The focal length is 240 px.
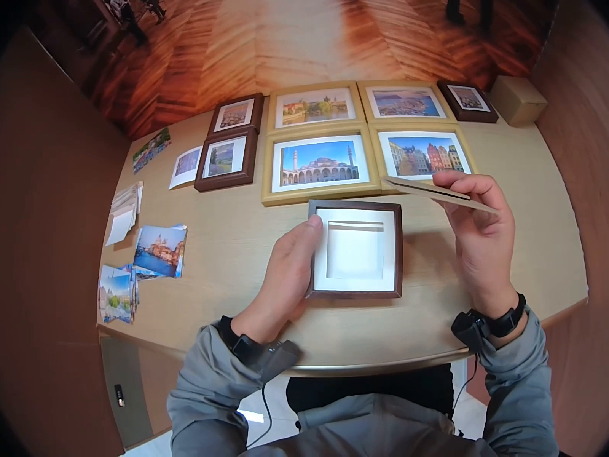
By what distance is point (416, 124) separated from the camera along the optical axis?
15.23 inches

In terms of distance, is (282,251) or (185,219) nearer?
(282,251)

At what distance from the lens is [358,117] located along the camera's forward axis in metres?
0.412

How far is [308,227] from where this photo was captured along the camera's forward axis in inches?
10.65

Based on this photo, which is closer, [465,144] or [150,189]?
[465,144]

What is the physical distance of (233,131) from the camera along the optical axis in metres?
0.448

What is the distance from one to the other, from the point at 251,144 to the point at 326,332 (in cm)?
36.6

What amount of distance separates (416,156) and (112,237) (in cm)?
68.7

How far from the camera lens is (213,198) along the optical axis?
429mm

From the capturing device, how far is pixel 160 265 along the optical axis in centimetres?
40.0

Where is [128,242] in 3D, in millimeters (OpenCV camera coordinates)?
(-420, 29, 442)

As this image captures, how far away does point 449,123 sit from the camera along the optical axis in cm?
37.7

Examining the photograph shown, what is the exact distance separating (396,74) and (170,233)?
0.597m

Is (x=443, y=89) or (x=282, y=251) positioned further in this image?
(x=443, y=89)

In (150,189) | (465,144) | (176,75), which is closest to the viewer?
(465,144)

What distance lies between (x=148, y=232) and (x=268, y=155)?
12.25 inches

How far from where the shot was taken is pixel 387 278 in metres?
0.272

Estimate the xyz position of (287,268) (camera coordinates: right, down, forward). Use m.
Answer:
(-0.019, 0.045, 0.263)

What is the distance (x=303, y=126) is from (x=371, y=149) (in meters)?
0.141

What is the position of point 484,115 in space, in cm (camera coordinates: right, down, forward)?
(40.0, -25.9, 36.6)

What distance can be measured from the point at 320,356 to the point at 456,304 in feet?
0.721

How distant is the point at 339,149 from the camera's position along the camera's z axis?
0.405 m

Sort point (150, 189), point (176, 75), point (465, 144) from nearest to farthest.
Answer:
point (465, 144) < point (176, 75) < point (150, 189)
